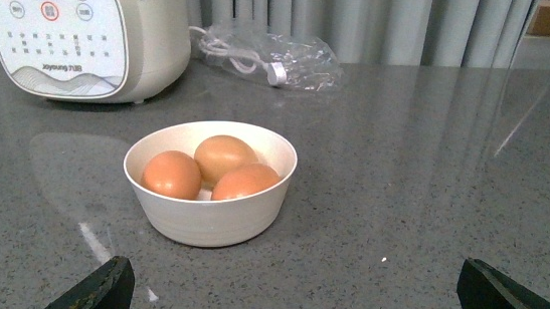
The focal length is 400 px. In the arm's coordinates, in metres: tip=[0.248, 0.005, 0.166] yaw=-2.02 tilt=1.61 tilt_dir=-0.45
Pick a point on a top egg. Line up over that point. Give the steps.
Top egg: pixel (222, 153)
Where the gripper would land: below the image
Error right in the image ≈ -0.035 m
Error up in the image ≈ 0.191 m
Image right, in the arm's axes = (cos(yaw), sin(yaw)) = (cos(-2.02), sin(-2.02)) = (-0.434, -0.901)
Image up, in the arm's axes = (-sin(yaw), cos(yaw)) = (0.901, -0.434)
Move = error right * image right + error up * image up = -0.035 * (-0.434, -0.901) + 0.191 * (0.901, -0.434) = (0.187, -0.051) m
Target = tip + move = (0.248, 0.005) + (0.187, -0.051) = (0.435, -0.046) m
Distance to move = sqrt(0.187^2 + (-0.051)^2) = 0.194 m
Lined up before the move (within 0.02 m)? 0.194 >= 0.02, so no
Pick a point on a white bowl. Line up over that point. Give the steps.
White bowl: pixel (202, 222)
Where the gripper would land: below the image
Error right in the image ≈ -0.043 m
Error up in the image ≈ 0.124 m
Image right, in the arm's axes = (cos(yaw), sin(yaw)) = (cos(-2.02), sin(-2.02)) = (-0.434, -0.901)
Image up, in the arm's axes = (-sin(yaw), cos(yaw)) = (0.901, -0.434)
Move = error right * image right + error up * image up = -0.043 * (-0.434, -0.901) + 0.124 * (0.901, -0.434) = (0.130, -0.015) m
Target = tip + move = (0.248, 0.005) + (0.130, -0.015) = (0.378, -0.010) m
Distance to move = sqrt(0.130^2 + (-0.015)^2) = 0.131 m
Lined up before the move (within 0.02 m)? 0.131 >= 0.02, so no
